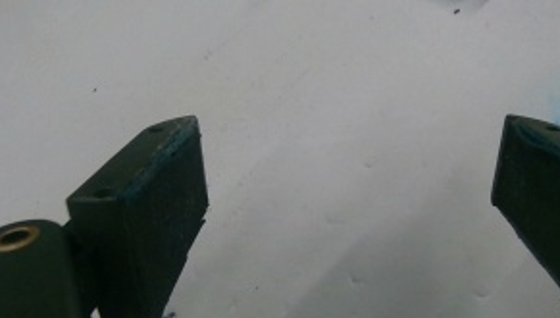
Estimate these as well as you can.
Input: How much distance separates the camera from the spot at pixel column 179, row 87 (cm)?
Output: Its depth is about 19.2 cm.
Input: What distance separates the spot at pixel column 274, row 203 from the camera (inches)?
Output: Maybe 5.8 in.
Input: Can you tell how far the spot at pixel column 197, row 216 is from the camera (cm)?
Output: Roughly 10.0 cm from the viewpoint.
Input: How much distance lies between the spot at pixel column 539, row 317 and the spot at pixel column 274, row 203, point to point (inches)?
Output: Approximately 3.5 in.
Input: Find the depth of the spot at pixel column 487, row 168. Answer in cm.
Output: 13.1 cm from the camera.
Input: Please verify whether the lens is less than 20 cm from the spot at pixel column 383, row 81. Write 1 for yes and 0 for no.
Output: 1
